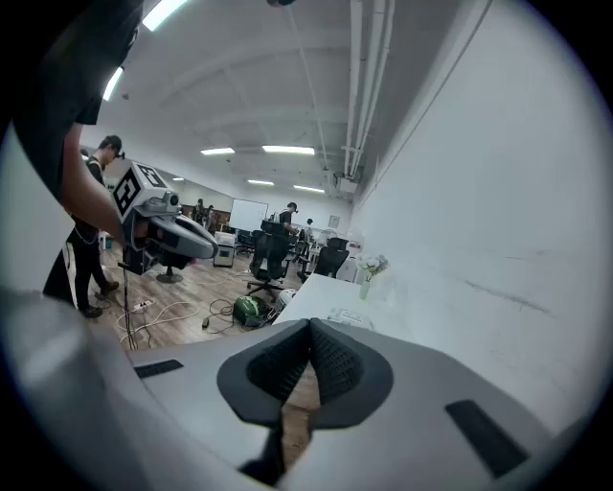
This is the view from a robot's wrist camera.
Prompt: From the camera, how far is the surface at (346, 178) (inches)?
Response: 154.9 in

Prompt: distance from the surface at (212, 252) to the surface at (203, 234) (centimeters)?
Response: 4.3 cm

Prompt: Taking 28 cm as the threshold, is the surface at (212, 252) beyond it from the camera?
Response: no

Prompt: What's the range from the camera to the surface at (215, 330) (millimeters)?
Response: 1274 mm

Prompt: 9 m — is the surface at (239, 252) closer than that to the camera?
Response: yes

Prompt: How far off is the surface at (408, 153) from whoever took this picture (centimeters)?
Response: 102.1 cm

